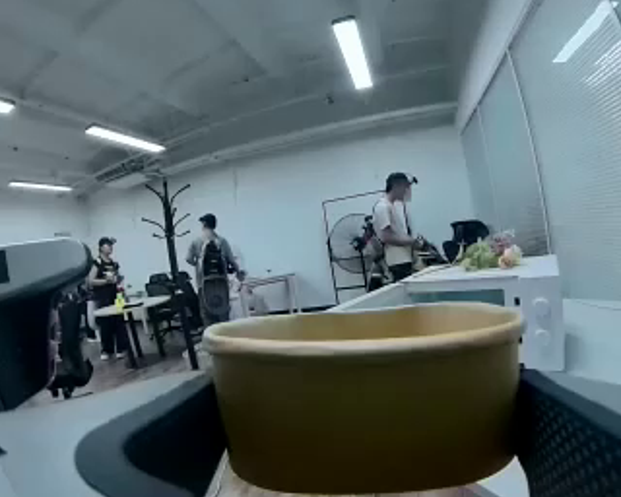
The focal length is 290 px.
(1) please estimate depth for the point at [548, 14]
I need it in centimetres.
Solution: About 113.1 centimetres
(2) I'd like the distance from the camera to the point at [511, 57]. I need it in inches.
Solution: About 71.6 inches
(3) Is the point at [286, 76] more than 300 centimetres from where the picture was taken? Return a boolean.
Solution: True
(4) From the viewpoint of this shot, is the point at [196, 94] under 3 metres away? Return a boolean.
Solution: False
